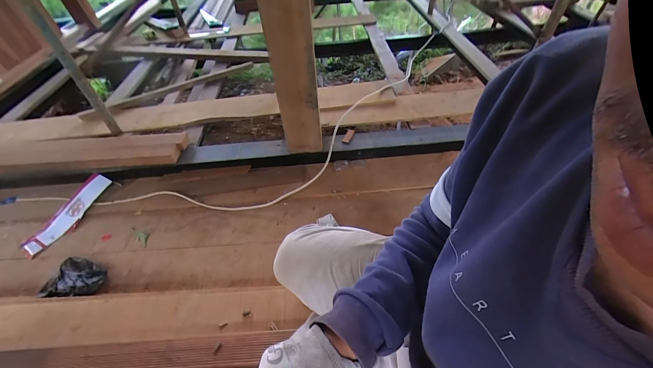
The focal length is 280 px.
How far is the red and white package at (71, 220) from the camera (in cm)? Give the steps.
Endpoints: (28, 255), (107, 178)
Real span ≈ 42.4 cm
Apparent span = √((107 − 28)² + (255 − 178)²) = 110 px
Depth = focal length × real span ÷ apparent span = 280 × 42.4 ÷ 110 = 107.9 cm
